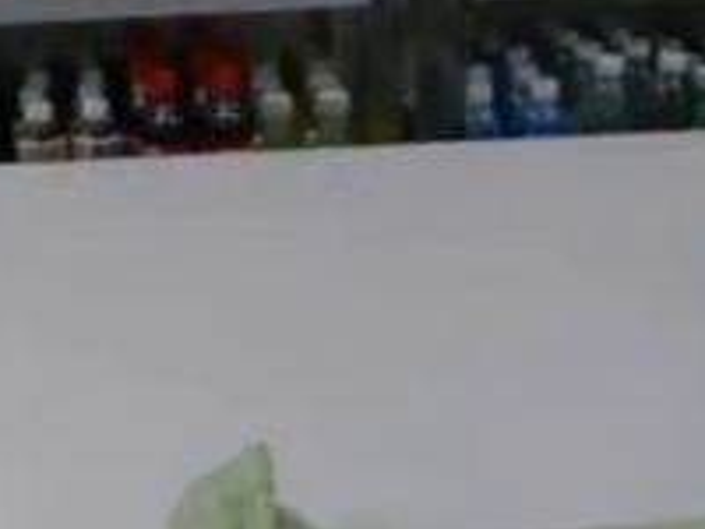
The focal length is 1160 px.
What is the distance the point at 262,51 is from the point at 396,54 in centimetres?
29.8

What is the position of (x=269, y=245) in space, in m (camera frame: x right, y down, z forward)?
(-0.038, -0.008, 0.507)

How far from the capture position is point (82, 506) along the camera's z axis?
1.094ft

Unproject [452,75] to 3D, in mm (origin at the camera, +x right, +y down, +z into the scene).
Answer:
(107, -211, 1337)

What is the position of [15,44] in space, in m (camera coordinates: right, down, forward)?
(-0.460, -0.299, 1.536)

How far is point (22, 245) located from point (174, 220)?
70mm

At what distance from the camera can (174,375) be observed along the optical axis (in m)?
0.406

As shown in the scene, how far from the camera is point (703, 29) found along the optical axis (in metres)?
1.753

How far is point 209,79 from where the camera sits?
1.417 meters

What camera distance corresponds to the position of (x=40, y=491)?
1.107 ft

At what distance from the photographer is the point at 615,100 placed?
59.20 inches

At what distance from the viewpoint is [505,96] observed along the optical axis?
1555mm

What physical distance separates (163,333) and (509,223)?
18.5 cm

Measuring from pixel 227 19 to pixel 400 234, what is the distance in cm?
110.7

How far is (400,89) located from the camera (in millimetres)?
1362

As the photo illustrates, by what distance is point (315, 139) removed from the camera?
1464 mm
